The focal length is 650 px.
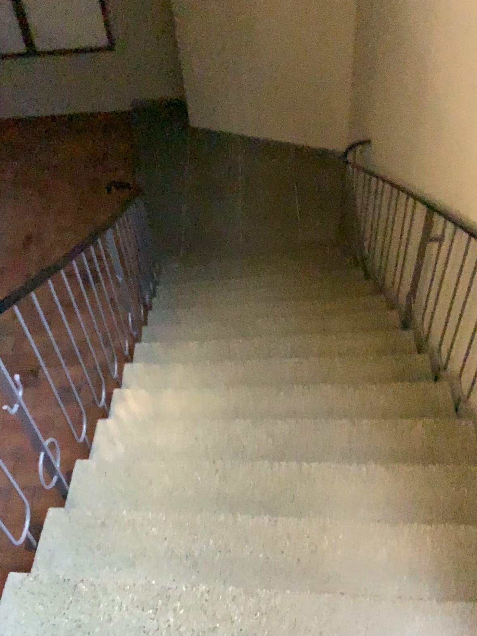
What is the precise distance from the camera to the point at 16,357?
209cm

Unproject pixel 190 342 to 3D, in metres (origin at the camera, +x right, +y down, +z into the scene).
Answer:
(-0.28, 0.14, 3.83)

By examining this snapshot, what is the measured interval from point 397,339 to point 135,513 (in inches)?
75.4

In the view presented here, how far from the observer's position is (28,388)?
2.14 metres

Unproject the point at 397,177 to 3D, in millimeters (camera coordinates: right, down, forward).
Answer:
(1052, -925, 4302)

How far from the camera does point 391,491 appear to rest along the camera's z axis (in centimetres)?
231

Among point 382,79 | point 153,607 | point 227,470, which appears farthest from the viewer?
point 382,79

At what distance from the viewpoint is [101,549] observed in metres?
2.08

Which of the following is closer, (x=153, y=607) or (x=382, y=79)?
(x=153, y=607)

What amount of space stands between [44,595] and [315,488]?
99cm

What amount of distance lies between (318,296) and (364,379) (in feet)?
4.34

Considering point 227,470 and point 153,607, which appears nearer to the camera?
point 153,607

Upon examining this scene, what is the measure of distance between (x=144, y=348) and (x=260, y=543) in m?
1.91

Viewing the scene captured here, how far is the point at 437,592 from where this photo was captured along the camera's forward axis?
182 cm

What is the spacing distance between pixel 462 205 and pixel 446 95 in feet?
1.88

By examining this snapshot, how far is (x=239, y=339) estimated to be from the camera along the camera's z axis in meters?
3.82

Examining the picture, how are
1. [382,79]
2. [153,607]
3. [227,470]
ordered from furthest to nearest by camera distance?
[382,79], [227,470], [153,607]

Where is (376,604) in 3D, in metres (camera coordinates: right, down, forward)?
(0.38, 0.80, 1.79)

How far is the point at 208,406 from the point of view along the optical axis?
3029 millimetres

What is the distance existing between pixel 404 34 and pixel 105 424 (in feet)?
9.59

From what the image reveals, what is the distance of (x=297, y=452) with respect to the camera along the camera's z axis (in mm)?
2588

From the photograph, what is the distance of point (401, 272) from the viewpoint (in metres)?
4.05
